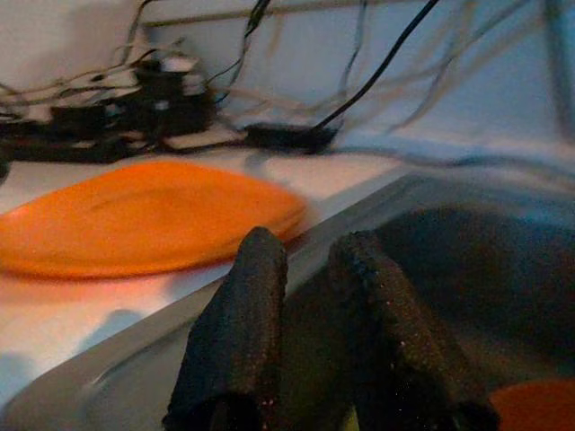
Compared with pixel x=133, y=369, is pixel x=536, y=85 closer to the camera? Answer yes or no.
Answer:
no
Is pixel x=48, y=362 set back farther from the camera than pixel x=137, y=54? Answer yes or no.
Answer:
no
Depth order question: does pixel x=375, y=164 come after pixel x=407, y=205 going away from the camera? Answer yes or no.
Answer:
yes
